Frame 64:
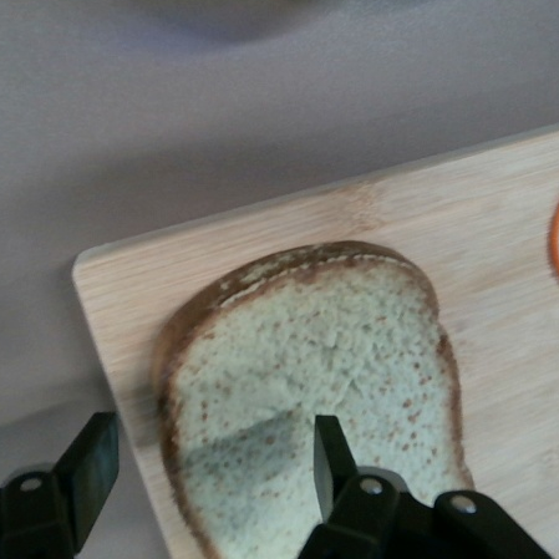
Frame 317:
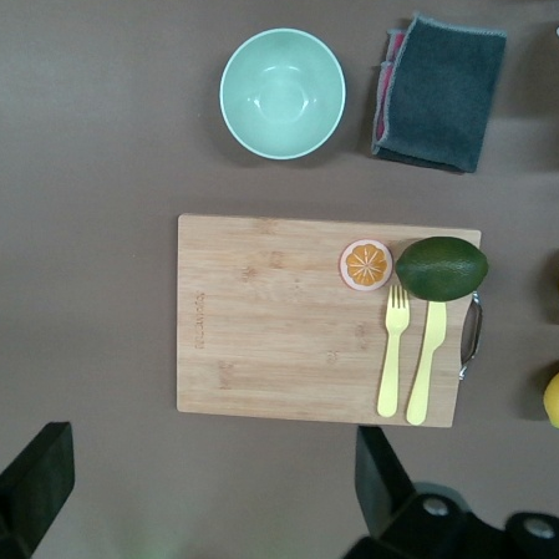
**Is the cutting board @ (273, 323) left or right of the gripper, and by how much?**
Right: 0.040 m.

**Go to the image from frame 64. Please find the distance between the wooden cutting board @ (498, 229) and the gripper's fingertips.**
0.132 m.

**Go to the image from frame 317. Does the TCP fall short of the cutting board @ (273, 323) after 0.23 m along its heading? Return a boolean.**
True

